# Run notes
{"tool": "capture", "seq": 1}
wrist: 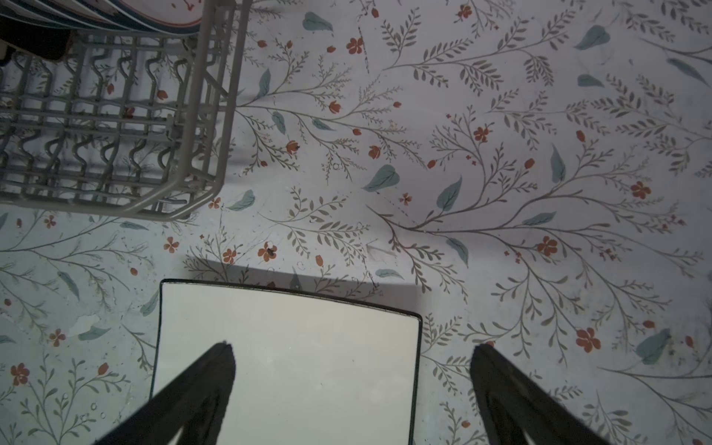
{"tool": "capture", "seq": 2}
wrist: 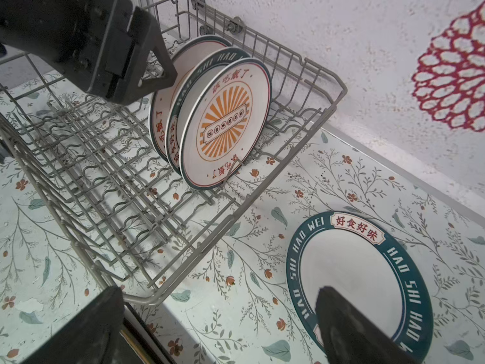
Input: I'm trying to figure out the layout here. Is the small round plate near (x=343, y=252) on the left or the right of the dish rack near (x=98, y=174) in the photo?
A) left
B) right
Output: B
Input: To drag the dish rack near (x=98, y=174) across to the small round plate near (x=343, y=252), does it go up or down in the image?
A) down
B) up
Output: A
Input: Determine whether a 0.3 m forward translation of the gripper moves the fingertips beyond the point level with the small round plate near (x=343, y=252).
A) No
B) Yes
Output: B
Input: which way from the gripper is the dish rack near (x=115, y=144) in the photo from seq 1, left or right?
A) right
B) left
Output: B
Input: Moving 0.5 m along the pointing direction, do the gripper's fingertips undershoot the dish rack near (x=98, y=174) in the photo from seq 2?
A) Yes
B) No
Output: B
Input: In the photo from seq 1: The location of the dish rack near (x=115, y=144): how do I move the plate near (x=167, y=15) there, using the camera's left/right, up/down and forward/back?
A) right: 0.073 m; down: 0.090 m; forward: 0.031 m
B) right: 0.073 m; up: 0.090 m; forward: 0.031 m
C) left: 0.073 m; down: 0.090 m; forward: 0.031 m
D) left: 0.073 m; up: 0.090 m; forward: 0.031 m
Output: C
